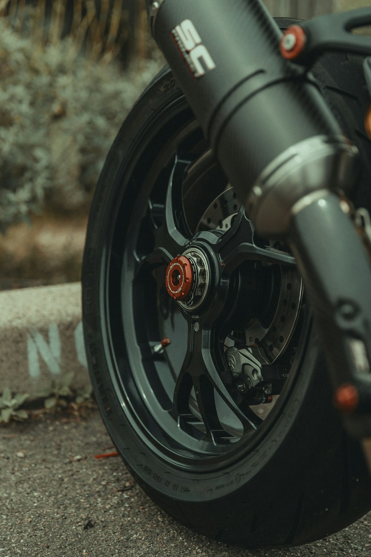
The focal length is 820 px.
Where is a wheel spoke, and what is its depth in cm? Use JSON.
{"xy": [205, 393], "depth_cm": 100.4}
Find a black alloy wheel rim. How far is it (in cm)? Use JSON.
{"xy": [147, 313], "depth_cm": 115.7}
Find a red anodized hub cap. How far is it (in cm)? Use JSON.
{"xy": [179, 277], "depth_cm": 95.7}
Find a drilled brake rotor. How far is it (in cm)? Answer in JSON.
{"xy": [284, 288], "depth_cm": 96.6}
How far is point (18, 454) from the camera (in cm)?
114.9
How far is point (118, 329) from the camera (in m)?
1.122
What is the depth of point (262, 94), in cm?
72.4
